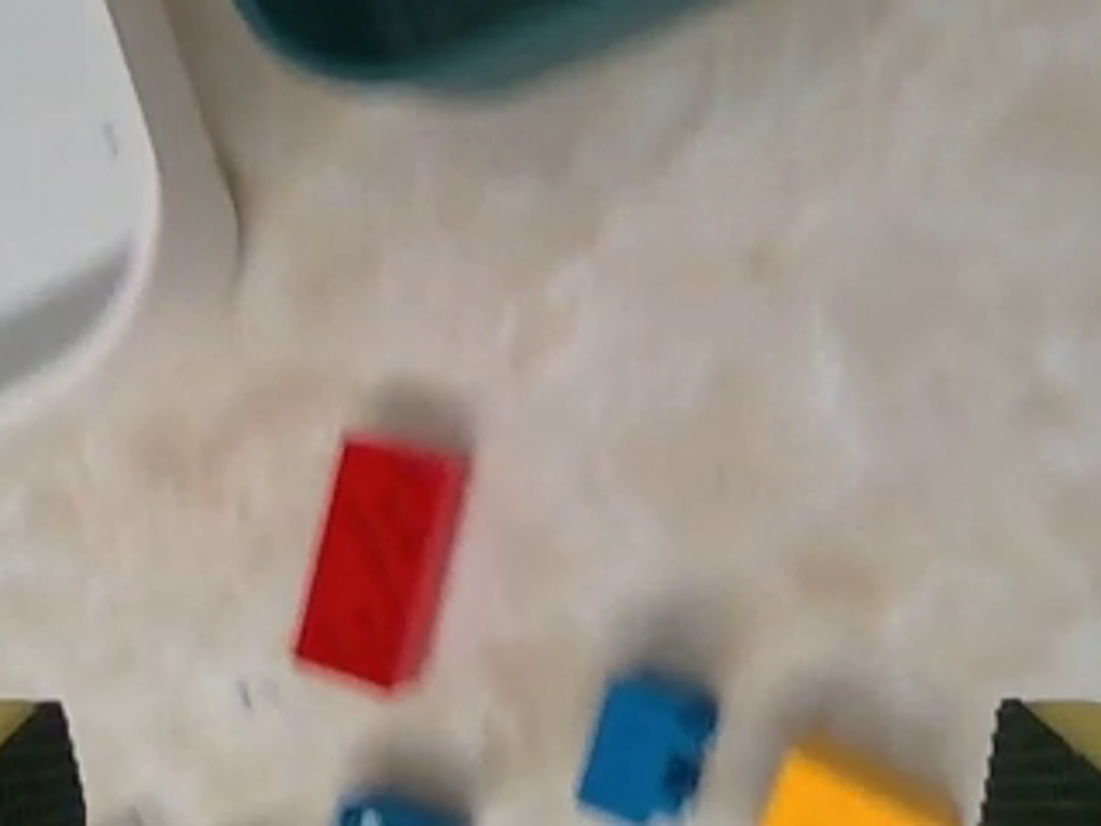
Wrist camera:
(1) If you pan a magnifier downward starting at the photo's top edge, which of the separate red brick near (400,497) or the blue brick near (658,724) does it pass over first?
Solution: The separate red brick
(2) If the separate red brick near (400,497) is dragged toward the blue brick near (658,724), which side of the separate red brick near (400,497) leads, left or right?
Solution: Right
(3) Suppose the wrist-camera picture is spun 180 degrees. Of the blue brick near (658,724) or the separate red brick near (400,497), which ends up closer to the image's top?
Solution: The blue brick
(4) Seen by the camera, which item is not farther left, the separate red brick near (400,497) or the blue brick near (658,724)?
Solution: The blue brick
